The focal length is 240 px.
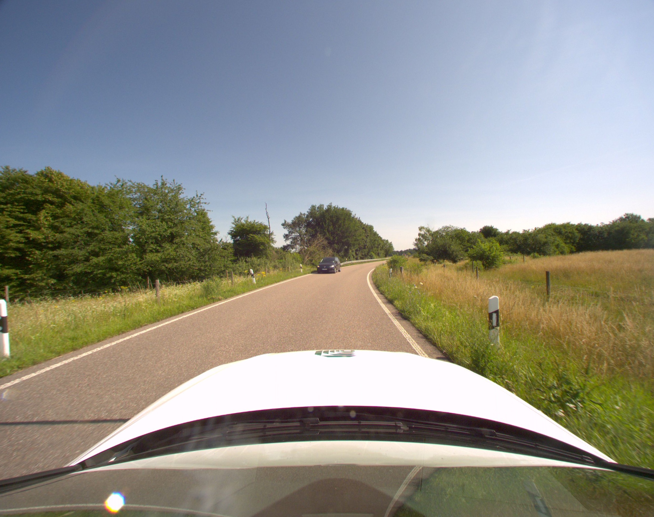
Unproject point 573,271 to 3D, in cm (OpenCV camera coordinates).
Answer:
(1725, 102, 1747)

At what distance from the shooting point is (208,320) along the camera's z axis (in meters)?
6.04

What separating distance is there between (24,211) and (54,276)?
4.70 metres

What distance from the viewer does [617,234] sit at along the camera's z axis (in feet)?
190

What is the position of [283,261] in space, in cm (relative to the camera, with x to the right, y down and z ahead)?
(-647, 58, 3312)

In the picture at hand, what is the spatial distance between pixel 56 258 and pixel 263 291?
56.5ft

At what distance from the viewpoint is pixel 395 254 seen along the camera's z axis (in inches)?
832

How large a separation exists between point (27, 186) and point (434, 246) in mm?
51773

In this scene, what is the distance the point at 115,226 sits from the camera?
69.1 ft

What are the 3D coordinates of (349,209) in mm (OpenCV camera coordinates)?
(4309, -11143, 58393)

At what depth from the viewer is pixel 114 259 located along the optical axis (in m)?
18.3

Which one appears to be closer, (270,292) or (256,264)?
(270,292)

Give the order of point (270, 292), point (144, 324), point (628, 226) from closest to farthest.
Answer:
point (144, 324) < point (270, 292) < point (628, 226)

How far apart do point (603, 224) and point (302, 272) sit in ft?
273

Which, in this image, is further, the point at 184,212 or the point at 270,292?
the point at 184,212

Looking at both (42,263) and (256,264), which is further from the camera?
(256,264)

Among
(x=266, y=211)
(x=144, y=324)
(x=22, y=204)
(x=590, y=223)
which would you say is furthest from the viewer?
(x=590, y=223)

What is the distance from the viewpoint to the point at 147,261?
67.5ft

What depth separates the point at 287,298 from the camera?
29.8 feet

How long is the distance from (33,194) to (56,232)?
10.00 feet

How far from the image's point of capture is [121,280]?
19.2 metres

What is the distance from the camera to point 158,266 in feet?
63.3

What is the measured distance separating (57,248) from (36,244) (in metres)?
1.12
